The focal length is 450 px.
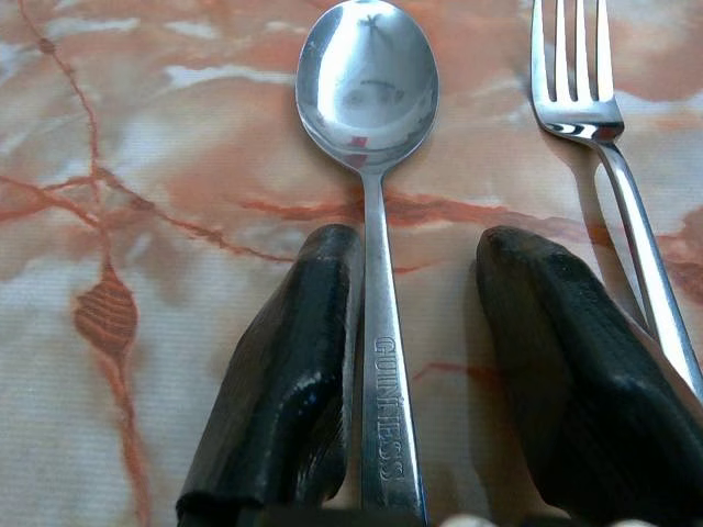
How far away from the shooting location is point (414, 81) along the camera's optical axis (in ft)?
0.385

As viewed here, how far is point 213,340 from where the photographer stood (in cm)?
10.1

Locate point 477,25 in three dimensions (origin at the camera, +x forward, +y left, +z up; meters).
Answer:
(0.143, -0.042, 0.077)

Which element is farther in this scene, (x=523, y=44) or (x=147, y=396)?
(x=523, y=44)

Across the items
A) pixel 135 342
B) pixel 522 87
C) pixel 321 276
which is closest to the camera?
pixel 321 276

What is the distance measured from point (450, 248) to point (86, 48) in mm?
140

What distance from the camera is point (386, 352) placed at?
0.271 feet

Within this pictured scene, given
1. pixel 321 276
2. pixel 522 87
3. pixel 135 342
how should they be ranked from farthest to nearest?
pixel 522 87 → pixel 135 342 → pixel 321 276

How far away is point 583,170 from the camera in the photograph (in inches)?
4.71

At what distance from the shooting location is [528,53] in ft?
0.451

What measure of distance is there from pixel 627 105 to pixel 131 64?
15.8 cm

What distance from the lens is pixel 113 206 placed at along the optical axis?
0.121 meters

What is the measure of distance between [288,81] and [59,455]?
4.66 inches

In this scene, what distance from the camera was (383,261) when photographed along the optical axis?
0.093 m

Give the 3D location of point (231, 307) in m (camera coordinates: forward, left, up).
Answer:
(0.105, 0.028, -0.011)

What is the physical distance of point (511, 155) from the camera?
123 mm

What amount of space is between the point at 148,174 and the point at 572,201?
0.117 m

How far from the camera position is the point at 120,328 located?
103mm

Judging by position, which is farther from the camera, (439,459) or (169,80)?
(169,80)

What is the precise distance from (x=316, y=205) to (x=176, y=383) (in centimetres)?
5.6

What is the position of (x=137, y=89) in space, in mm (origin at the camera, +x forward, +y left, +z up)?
(144, 69, 56)

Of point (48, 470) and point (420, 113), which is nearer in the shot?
point (48, 470)

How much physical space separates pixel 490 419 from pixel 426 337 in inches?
0.83
